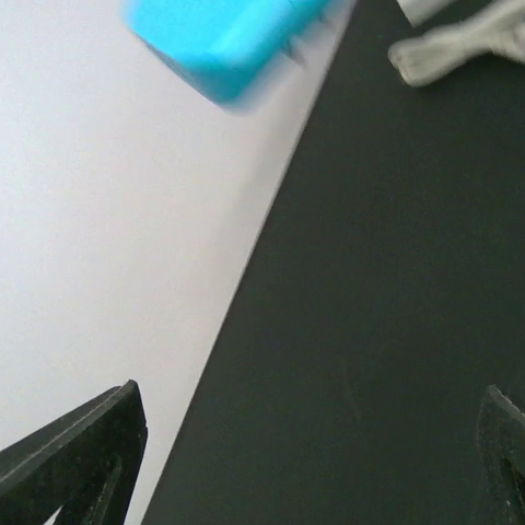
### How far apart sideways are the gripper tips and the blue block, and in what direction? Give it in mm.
left by 21 mm

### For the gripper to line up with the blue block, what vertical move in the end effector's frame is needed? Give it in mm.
up by 75 mm

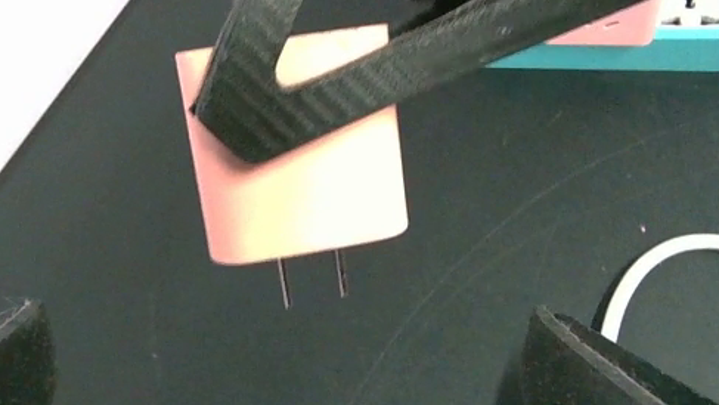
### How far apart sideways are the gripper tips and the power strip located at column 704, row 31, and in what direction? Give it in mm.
right by 237 mm

